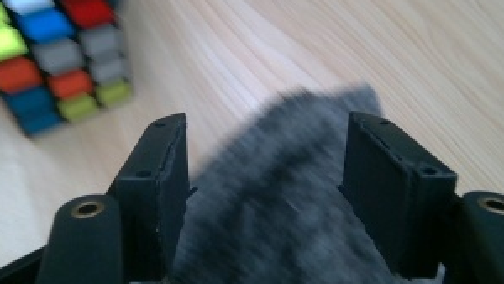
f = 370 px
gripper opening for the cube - 17 mm
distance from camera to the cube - 143 mm
